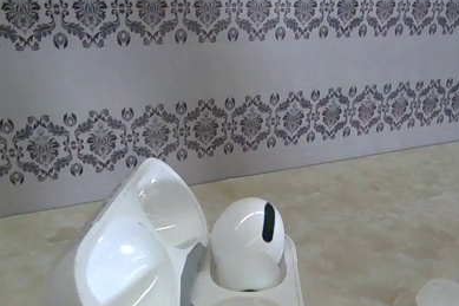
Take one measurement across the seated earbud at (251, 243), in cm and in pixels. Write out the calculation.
Physical size ≈ 1.5 cm
Endpoints: (210, 243), (283, 243)
Size in pixels = 283 - 210 = 73 px
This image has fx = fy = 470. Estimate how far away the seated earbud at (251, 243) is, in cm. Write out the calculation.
Depth = focal length · physical size / size in pixels = 470 · 1.5 / 73 = 9.7 cm
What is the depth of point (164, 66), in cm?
49.0
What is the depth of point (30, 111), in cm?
45.2
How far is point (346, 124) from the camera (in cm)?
63.5
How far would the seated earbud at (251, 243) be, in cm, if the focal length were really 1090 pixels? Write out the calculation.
Depth = focal length · physical size / size in pixels = 1090 · 1.5 / 73 = 22.4 cm
